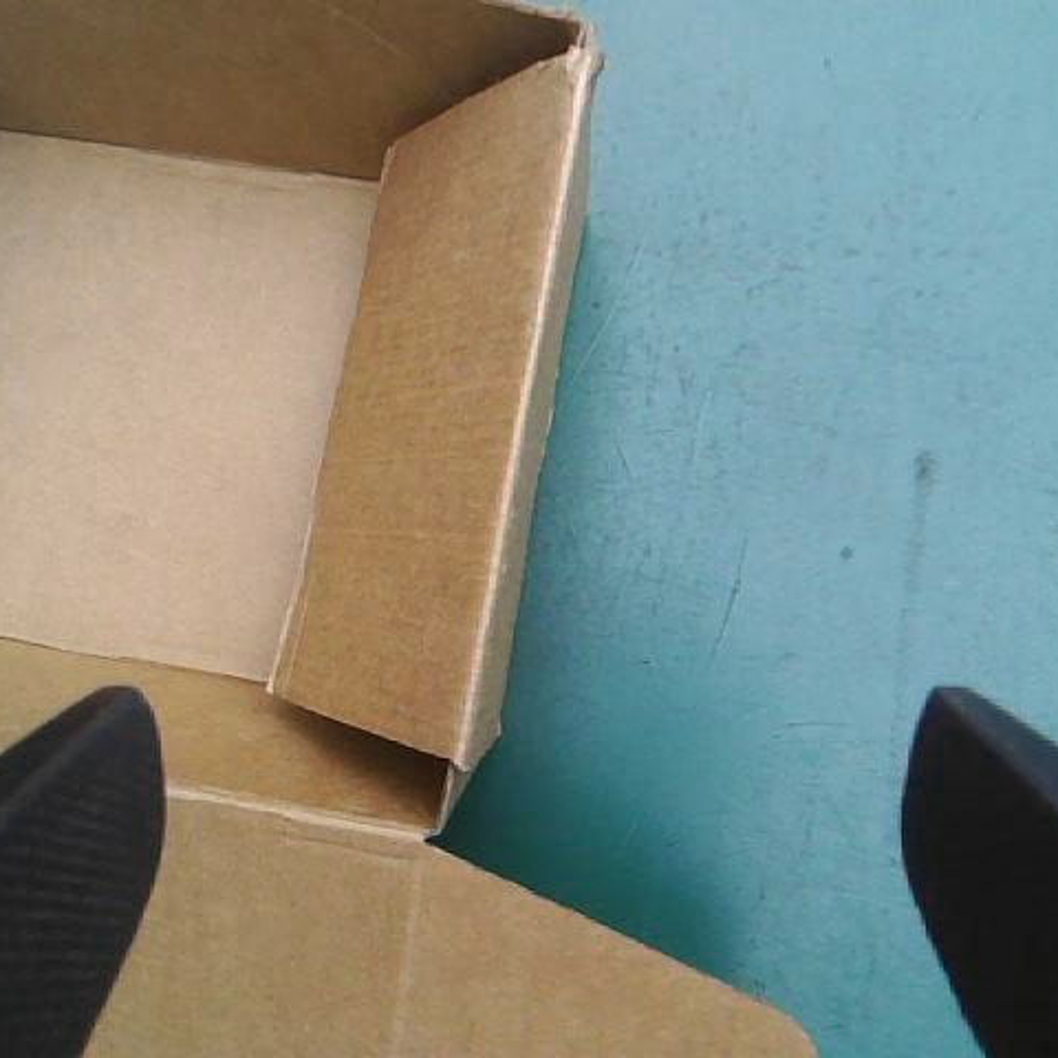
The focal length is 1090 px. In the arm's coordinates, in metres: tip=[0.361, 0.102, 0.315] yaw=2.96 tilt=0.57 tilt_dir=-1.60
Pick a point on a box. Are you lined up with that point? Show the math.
Box: pixel (126, 397)
Where the gripper would land: (585, 726)
Offset right in the image ≈ -0.159 m
Offset up in the image ≈ 0.106 m
Image right, in the arm's axes = (cos(yaw), sin(yaw)) = (cos(2.96), sin(2.96)) = (-0.984, 0.181)
Image up, in the arm's axes = (-sin(yaw), cos(yaw)) = (-0.181, -0.984)
Move = offset right * image right + offset up * image up = -0.159 * (-0.984, 0.181) + 0.106 * (-0.181, -0.984) = (0.137, -0.133) m
Target = tip + move = (0.361, 0.102) + (0.137, -0.133) = (0.498, -0.031) m
Length of the move = sqrt(0.137^2 + (-0.133)^2) = 0.191 m
Lined up (within 0.02 m)? 0.191 >= 0.02, so no
